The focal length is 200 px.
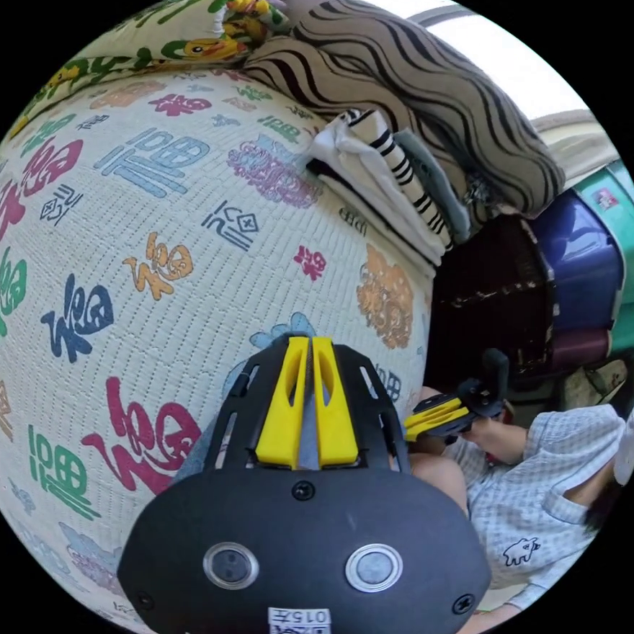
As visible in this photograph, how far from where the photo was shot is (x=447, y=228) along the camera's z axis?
38.0cm

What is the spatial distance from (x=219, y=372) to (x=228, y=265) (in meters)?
0.110

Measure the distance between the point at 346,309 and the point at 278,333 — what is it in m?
0.112

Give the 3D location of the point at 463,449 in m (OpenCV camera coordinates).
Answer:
(0.328, 0.283, 0.315)

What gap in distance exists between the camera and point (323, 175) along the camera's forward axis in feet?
1.033

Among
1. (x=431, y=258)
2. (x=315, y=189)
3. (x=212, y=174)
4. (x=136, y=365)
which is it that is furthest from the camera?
(x=431, y=258)

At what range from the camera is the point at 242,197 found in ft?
0.746

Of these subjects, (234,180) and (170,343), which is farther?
(234,180)

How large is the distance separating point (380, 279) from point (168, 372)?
340mm

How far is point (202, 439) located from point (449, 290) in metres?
0.744

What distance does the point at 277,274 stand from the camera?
23.1cm

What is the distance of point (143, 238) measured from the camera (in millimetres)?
149

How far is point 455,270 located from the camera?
2.000 ft

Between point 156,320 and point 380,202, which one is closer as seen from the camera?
point 156,320

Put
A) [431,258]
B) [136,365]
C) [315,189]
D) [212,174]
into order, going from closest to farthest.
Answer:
[136,365] < [212,174] < [315,189] < [431,258]

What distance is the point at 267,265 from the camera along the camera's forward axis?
0.227m

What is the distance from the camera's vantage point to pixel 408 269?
17.14 inches

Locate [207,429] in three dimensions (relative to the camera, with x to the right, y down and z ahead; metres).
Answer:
(-0.097, 0.099, 0.147)

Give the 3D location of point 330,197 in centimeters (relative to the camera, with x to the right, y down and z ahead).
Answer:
(2.5, -21.7, 33.3)

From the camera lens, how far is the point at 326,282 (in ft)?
0.897

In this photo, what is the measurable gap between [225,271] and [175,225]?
7.9 cm

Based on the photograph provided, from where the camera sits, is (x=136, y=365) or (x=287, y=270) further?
(x=287, y=270)

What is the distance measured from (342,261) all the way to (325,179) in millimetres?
167
